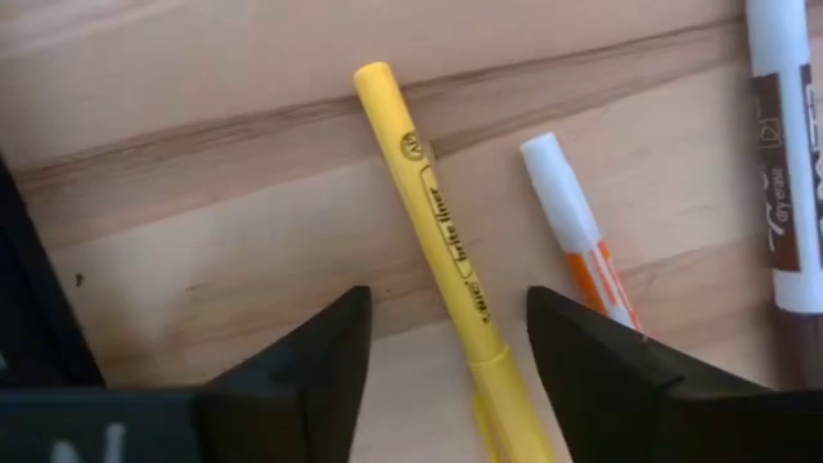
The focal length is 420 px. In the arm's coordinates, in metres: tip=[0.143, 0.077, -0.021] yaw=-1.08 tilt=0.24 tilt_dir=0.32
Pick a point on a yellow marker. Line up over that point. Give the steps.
Yellow marker: at (498, 381)
Spot straight below the gripper: (453, 308)
Error right in the image ≈ 0.010 m
Error up in the image ≈ -0.015 m
Image right, in the arm's axes = (cos(yaw), sin(yaw)) = (cos(-1.08), sin(-1.08)) = (0.471, -0.882)
Image up, in the arm's axes = (-sin(yaw), cos(yaw)) = (0.882, 0.471)
Move = error right × image right + error up × image up = 0.010 × (0.471, -0.882) + (-0.015) × (0.882, 0.471) = (-0.009, -0.016) m
Goal = tip + move = (0.143, 0.077) + (-0.009, -0.016) = (0.134, 0.061) m
Length of the move = √((-0.009)² + (-0.016)²) = 0.018 m
Lined up already (within 0.02 m)? 0.018 < 0.02, so yes
